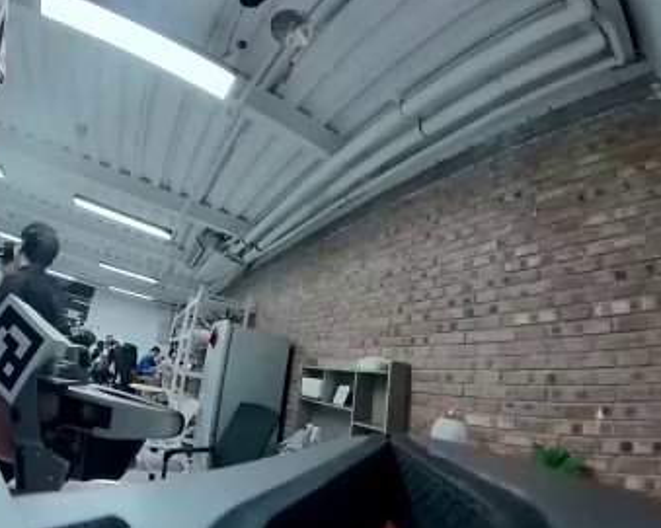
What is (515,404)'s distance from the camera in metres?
0.889

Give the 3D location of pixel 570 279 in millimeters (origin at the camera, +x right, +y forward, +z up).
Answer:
(889, 870, -44)

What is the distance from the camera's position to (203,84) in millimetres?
1487

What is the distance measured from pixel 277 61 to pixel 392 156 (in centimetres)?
95.2

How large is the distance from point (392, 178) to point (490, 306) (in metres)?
1.228

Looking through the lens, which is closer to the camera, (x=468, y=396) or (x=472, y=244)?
(x=468, y=396)

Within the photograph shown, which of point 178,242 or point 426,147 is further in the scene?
point 178,242

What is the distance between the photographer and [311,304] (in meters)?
2.496

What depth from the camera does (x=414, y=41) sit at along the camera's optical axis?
4.594ft

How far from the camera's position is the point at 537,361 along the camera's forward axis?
881 millimetres

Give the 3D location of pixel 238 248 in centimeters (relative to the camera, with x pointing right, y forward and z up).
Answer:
(-111.3, 360.0, 19.5)

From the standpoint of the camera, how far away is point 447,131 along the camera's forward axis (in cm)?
150.7

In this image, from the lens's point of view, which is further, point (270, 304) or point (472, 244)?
point (270, 304)

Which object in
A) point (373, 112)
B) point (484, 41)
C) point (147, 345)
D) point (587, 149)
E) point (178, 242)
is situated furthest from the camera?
point (147, 345)

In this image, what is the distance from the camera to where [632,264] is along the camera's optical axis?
68.4 cm

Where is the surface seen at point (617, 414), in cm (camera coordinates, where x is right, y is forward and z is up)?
(89.0, 58.0, -47.3)

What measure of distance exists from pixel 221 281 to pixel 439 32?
4728 millimetres

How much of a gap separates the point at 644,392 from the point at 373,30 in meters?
2.051

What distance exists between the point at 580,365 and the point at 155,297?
6233mm

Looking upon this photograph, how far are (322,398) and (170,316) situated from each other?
5.109 m

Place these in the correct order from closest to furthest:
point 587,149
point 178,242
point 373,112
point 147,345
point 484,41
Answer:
point 587,149 < point 484,41 < point 373,112 < point 178,242 < point 147,345

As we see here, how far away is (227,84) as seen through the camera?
4.850ft

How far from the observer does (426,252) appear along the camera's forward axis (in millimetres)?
1575
